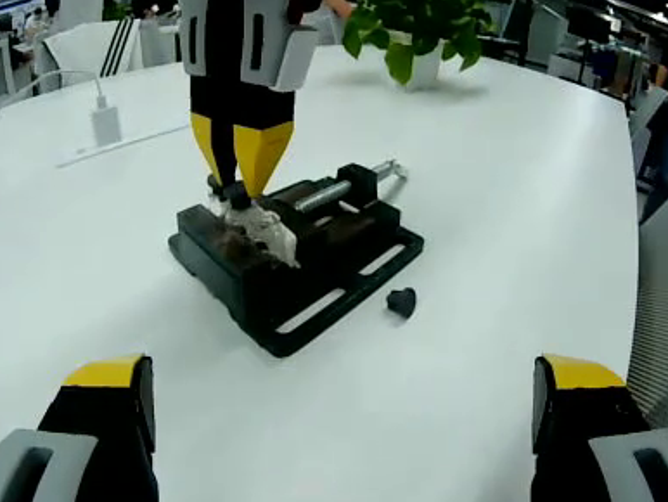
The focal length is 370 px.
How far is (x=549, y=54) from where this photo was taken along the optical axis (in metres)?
3.93

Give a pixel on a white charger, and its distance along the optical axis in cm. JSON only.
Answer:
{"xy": [104, 120], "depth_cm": 38.1}

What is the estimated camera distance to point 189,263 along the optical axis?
0.23m

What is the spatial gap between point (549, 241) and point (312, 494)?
282 millimetres

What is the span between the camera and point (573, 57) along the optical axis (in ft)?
11.92

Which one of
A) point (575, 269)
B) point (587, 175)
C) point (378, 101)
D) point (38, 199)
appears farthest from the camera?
point (378, 101)

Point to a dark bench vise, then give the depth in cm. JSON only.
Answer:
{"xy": [319, 267], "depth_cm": 22.4}

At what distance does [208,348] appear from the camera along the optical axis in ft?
0.62

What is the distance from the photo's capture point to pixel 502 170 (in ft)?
1.36

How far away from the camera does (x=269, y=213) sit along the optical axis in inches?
8.32

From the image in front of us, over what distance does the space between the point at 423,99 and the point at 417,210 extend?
45.2 cm

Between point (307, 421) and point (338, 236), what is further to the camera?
point (338, 236)

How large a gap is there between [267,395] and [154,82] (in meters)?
0.83

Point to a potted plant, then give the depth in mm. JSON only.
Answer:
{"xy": [421, 9], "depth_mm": 590}

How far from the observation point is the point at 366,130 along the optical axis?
48.8cm

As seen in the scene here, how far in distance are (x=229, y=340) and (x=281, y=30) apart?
6.32 inches

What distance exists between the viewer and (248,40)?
14.0 cm

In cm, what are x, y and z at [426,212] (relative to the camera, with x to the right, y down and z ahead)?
(8.3, -3.4, 32.1)

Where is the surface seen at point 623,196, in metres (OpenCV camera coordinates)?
(0.403, -0.061, 0.390)

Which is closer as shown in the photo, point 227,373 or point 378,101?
point 227,373
